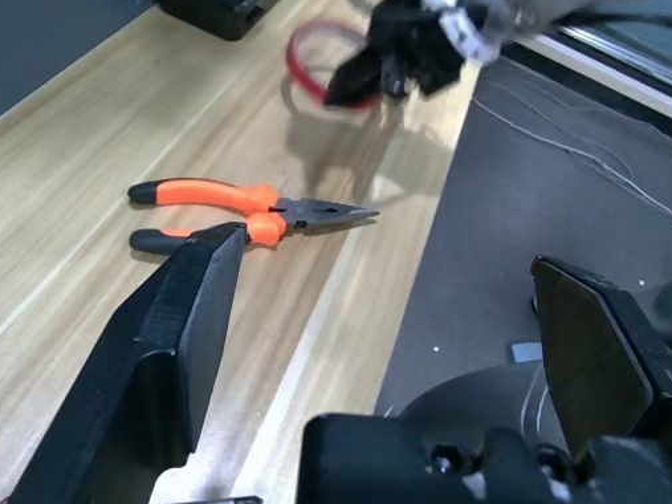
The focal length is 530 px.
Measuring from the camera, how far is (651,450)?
6.3 centimetres

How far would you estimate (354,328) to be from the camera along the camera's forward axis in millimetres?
315

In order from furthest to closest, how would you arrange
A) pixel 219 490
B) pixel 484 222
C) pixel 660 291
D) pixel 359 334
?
pixel 484 222
pixel 660 291
pixel 359 334
pixel 219 490

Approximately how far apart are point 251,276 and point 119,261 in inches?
2.94

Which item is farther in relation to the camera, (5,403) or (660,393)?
(5,403)

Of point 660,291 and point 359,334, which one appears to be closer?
point 359,334

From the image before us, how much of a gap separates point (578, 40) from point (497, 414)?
177.5 cm

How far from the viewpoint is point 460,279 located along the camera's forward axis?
1216 mm

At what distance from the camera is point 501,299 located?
1.217m

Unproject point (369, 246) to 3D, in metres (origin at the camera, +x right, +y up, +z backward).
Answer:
(0.022, 0.004, -0.356)

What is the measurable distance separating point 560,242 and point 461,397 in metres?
1.051

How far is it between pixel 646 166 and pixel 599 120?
0.227m

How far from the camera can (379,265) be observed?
348mm

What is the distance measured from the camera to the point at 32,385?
0.258 m

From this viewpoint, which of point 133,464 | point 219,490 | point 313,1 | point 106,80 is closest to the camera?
point 133,464

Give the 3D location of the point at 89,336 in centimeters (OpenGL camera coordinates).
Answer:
(-12.8, -4.3, -27.7)

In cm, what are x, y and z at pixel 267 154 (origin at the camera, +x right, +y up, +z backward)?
(-5.1, 7.1, -38.3)

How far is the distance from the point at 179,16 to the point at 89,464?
456 millimetres

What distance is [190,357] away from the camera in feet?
0.281

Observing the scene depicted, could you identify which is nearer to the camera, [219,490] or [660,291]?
[219,490]

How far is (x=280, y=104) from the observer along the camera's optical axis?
1.378 feet

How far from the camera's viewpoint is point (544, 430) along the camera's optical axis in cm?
36.6

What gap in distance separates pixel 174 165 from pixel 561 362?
1.002 ft
